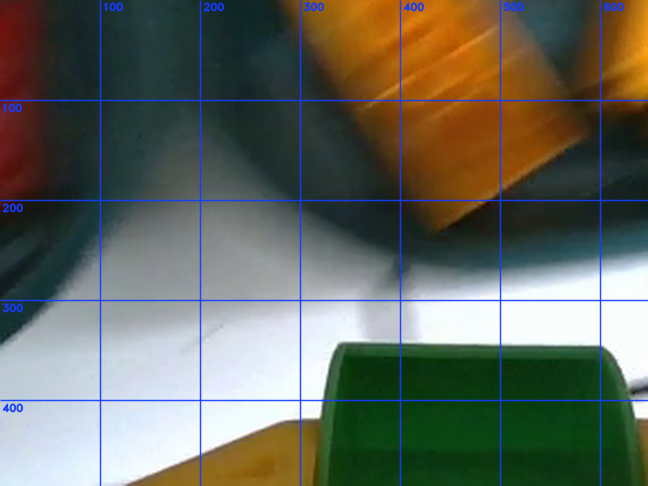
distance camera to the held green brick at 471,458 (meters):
0.09
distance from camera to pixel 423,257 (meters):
0.15
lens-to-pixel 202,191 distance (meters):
0.20
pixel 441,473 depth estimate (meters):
0.09
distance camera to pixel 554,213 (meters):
0.20
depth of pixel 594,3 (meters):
0.21
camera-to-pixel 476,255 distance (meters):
0.14
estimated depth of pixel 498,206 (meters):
0.20
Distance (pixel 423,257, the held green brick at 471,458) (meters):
0.06
